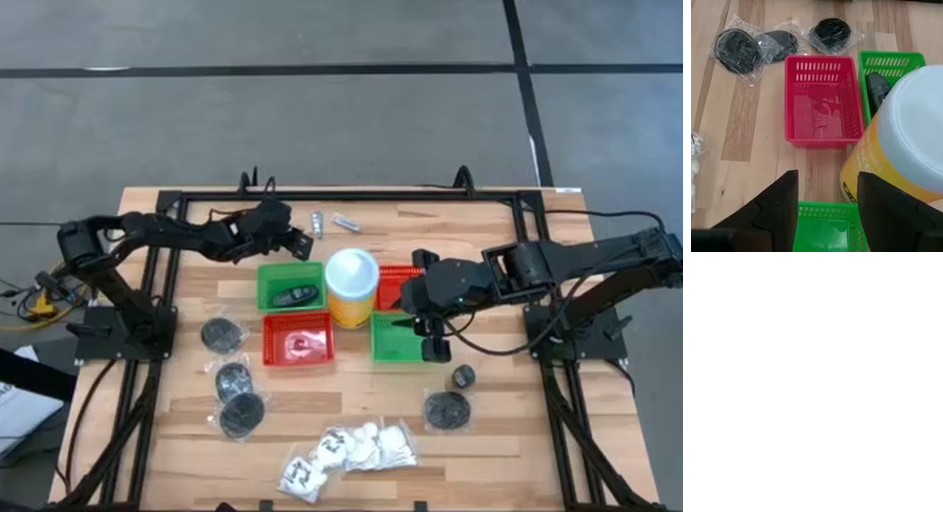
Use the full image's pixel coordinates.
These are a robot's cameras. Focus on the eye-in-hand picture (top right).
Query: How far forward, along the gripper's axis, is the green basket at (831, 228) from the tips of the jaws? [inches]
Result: Approx. 7.4 inches
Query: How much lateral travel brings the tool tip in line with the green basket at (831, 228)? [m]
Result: Right by 0.027 metres
